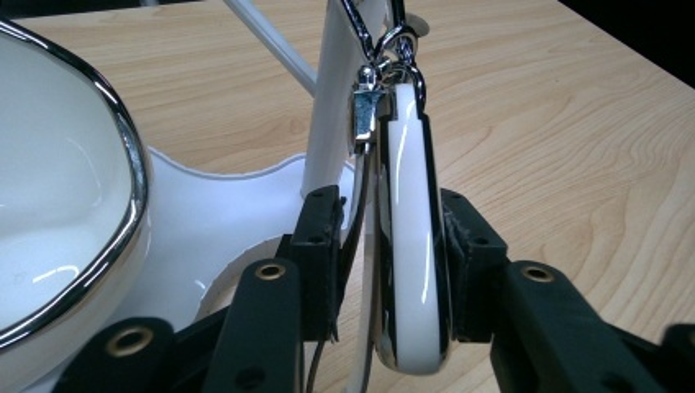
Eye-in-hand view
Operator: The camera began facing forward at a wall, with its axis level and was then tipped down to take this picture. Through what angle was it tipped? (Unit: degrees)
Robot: 53
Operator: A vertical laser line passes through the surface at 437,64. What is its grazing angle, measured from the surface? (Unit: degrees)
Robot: 90
